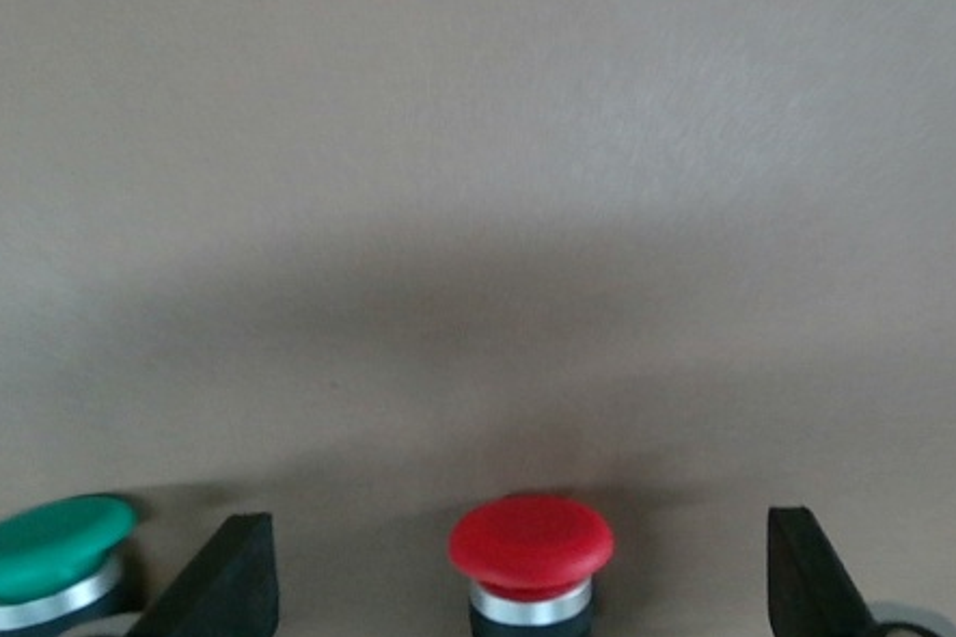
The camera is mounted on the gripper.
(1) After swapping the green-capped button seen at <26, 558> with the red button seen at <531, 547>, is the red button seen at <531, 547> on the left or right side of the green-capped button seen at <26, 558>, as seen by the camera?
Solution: Left
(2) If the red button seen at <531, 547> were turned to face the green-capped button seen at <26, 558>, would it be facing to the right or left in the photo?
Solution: Left
